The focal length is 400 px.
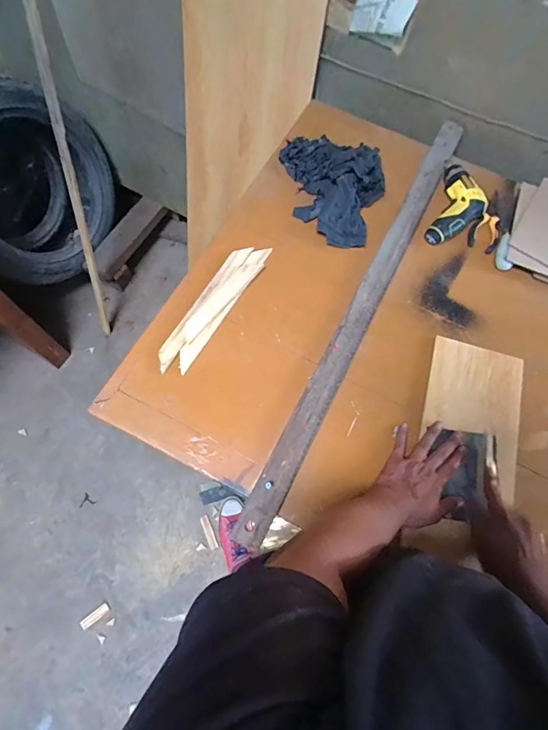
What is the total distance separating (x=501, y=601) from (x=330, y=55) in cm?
107.5

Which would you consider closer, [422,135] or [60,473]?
[422,135]

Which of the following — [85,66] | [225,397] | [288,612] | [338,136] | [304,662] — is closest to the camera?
[304,662]

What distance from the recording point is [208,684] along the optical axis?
162 millimetres

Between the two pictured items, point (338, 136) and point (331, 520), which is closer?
point (331, 520)

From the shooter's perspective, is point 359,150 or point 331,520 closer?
point 331,520

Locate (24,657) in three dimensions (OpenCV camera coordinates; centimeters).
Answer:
(-72.9, 85.3, 117.2)

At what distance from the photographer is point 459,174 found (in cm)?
80.6

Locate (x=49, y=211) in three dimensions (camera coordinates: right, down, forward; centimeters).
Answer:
(-85.6, -58.5, 153.3)

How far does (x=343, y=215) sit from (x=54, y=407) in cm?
121.5

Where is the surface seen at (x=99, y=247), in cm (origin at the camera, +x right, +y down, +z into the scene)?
(-69.0, -46.4, 159.1)

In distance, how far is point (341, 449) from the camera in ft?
2.187

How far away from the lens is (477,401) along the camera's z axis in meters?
0.675

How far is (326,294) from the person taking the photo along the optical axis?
0.730 meters

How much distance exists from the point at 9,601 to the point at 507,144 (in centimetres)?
181.1

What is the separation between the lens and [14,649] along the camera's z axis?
1.174 metres

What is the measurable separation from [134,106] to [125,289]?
0.632 metres

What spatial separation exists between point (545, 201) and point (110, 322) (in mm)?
1422

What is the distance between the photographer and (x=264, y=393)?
0.694 metres

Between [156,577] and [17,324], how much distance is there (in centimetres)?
87.6

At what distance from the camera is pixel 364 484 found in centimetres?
66.0

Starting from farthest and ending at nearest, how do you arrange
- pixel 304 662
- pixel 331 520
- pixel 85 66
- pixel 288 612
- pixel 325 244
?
1. pixel 85 66
2. pixel 325 244
3. pixel 331 520
4. pixel 288 612
5. pixel 304 662

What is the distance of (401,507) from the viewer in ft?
1.778
